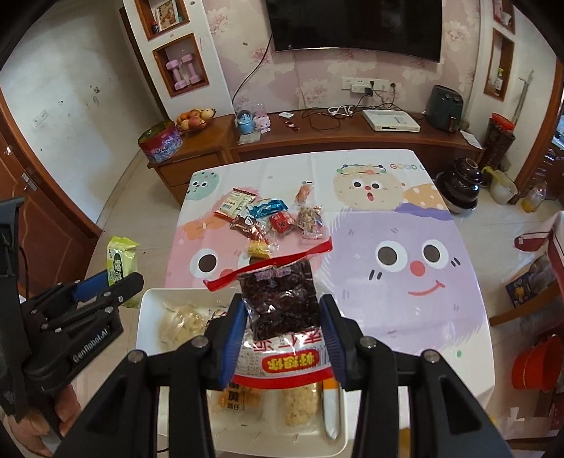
(1) Need depth of the spot at column 430, row 145 from the camera.
Solution: The spot at column 430, row 145 appears at a camera distance of 108 cm.
(2) which one closer to camera, the spot at column 339, row 93 or the spot at column 190, row 62?
Solution: The spot at column 339, row 93 and the spot at column 190, row 62 differ in depth, and the closer of them is the spot at column 190, row 62.
(3) please estimate depth for the spot at column 423, row 306
Solution: The camera depth at the spot at column 423, row 306 is 31 cm.
(4) What depth would a depth sensor at the camera report for the spot at column 174, row 141?
Solution: The spot at column 174, row 141 appears at a camera distance of 105 cm.
(5) What's the range from the camera to the spot at column 187, row 122?
Solution: The depth of the spot at column 187, row 122 is 111 cm.
(6) Could you estimate how far the spot at column 384, row 93 is from the camera?
Solution: From where the picture was taken, the spot at column 384, row 93 is about 121 cm away.
